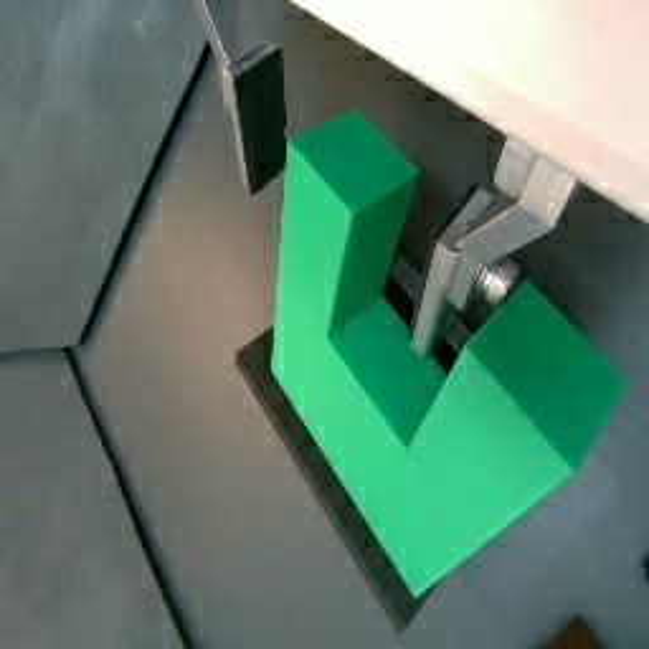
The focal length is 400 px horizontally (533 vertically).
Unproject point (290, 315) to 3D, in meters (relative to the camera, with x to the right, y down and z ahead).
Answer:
(-0.011, -0.003, 0.162)

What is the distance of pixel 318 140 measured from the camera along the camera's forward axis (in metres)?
0.12

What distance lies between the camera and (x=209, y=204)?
266 mm

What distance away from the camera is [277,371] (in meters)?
0.19

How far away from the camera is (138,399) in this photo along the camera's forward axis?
0.30 metres

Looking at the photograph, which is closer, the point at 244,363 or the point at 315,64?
the point at 244,363

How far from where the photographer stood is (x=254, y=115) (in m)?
0.15

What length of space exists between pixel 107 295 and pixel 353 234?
270 millimetres

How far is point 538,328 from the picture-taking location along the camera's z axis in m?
0.10

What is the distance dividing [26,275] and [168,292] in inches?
4.78

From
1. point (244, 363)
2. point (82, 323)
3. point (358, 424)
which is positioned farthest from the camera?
point (82, 323)

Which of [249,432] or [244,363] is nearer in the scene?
[244,363]

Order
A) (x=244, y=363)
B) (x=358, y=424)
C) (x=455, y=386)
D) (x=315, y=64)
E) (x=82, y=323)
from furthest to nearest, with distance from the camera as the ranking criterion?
(x=82, y=323), (x=315, y=64), (x=244, y=363), (x=358, y=424), (x=455, y=386)

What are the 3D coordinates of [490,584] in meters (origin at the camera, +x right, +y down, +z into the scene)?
(0.077, 0.087, 0.175)

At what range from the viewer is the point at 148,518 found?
0.29 metres

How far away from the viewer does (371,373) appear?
14.2 centimetres

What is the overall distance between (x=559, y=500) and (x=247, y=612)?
18.0 cm

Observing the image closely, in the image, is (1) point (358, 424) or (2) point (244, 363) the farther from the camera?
(2) point (244, 363)

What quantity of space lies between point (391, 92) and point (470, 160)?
0.05 m

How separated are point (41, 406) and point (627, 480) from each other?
380 mm

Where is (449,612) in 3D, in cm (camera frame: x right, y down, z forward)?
(6.2, 10.1, 18.3)

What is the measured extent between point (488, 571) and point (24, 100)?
1.147 feet

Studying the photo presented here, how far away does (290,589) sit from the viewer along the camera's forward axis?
0.23 meters
